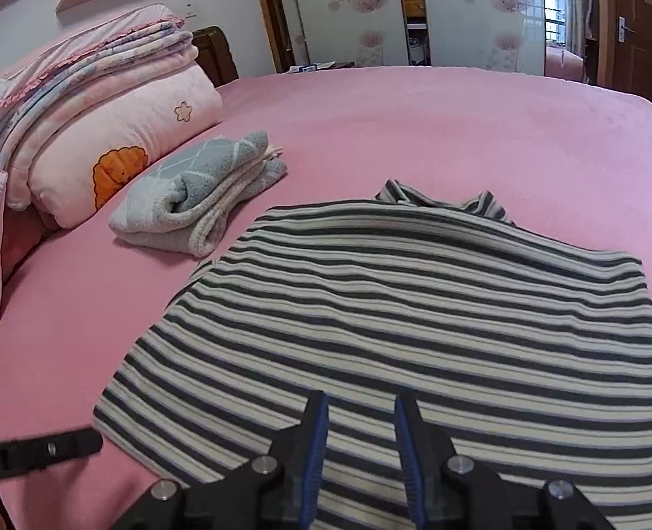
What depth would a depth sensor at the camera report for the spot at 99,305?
370 mm.
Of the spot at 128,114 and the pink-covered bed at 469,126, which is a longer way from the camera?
The spot at 128,114.
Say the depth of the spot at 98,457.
205 mm.
